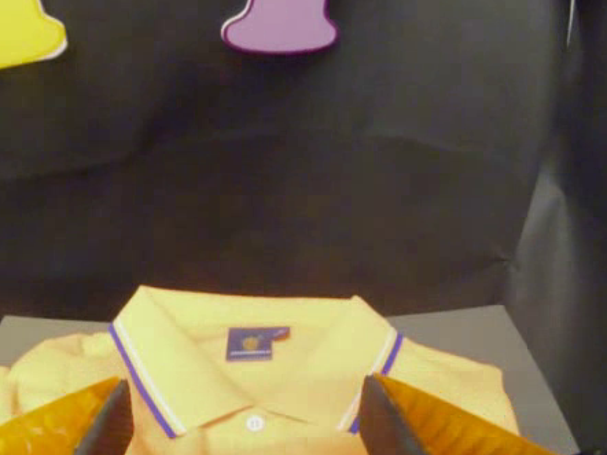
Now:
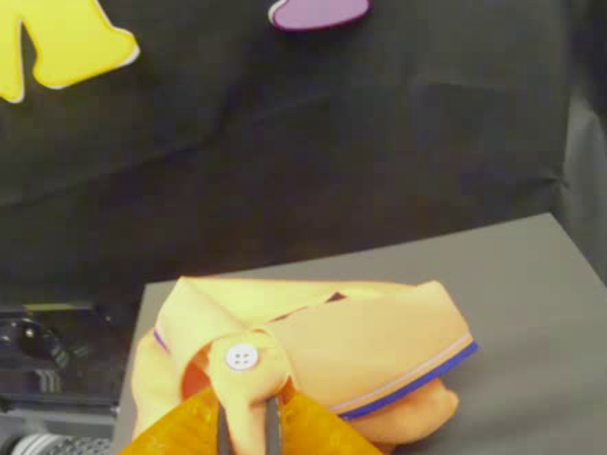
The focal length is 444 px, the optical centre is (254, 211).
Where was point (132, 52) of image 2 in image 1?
[59, 46]
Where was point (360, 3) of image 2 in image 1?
[327, 33]
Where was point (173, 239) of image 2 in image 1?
[73, 266]
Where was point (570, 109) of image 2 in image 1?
[537, 184]
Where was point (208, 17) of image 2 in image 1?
[152, 21]
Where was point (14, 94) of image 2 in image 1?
out of view
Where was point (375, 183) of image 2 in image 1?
[302, 236]
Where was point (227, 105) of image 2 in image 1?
[152, 124]
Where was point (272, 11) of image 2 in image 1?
[225, 26]
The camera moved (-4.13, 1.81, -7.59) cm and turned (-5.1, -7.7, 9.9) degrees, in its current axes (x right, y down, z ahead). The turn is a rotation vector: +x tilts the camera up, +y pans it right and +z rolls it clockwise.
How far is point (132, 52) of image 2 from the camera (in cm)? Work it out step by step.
Same point in image 1: (59, 46)
Lens distortion: too large to triangulate
Estimated depth ~ 54.3 cm
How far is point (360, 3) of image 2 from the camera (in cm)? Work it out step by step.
Same point in image 1: (327, 33)
Lens distortion: too large to triangulate
Estimated depth ~ 53.4 cm
